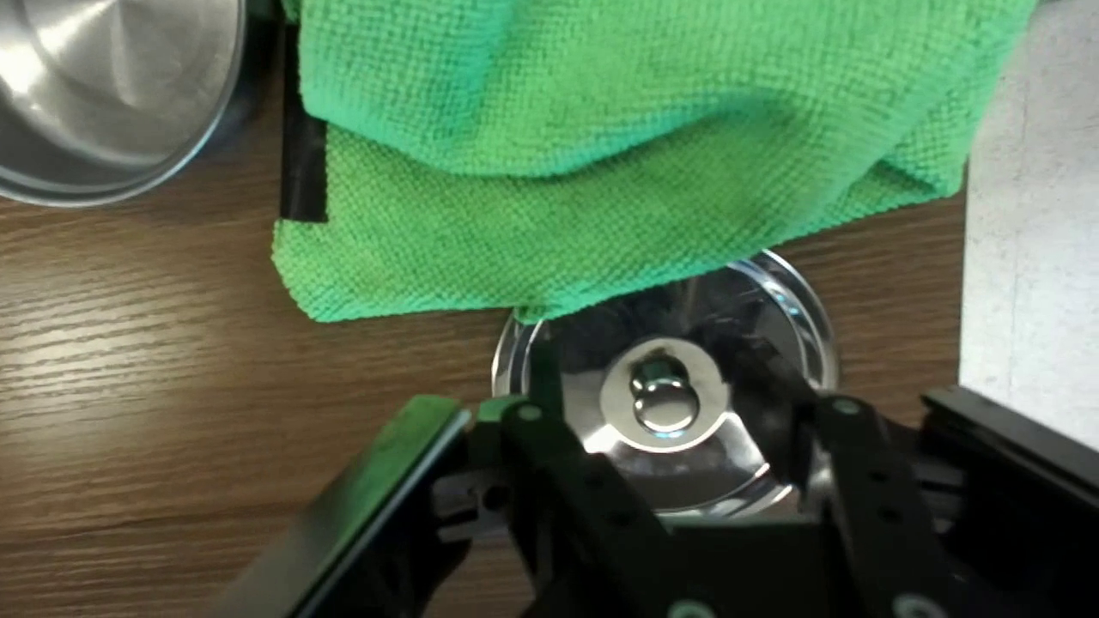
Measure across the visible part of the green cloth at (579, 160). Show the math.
Actual size: about 16.2 cm
Endpoints: (327, 160), (964, 160)
Size in the image = 964 - 327 = 637 px
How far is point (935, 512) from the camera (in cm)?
10.8
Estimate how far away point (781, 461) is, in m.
0.104
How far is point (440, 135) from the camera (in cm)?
14.7
